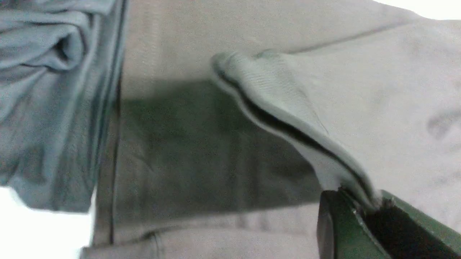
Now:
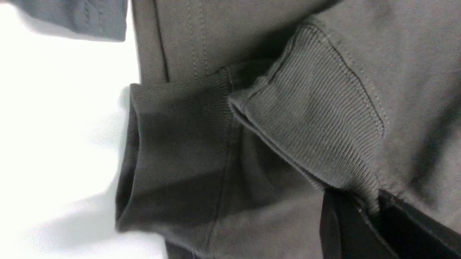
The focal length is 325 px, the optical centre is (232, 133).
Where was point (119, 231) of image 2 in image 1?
out of view
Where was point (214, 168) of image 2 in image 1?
out of view
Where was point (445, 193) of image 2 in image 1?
out of view
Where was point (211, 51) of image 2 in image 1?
[159, 219]
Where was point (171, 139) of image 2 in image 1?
out of view
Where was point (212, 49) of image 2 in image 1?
[160, 217]
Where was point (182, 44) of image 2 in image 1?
[139, 213]
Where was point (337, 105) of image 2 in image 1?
out of view
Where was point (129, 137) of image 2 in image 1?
out of view
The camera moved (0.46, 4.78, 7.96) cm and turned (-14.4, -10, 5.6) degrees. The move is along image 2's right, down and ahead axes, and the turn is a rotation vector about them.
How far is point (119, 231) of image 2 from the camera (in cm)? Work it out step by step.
Match in image 1: out of view, so can't triangulate
Depth ≈ 19.3 cm
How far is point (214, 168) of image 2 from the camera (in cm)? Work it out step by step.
Match in image 1: out of view, so can't triangulate
Depth ≈ 19.1 cm
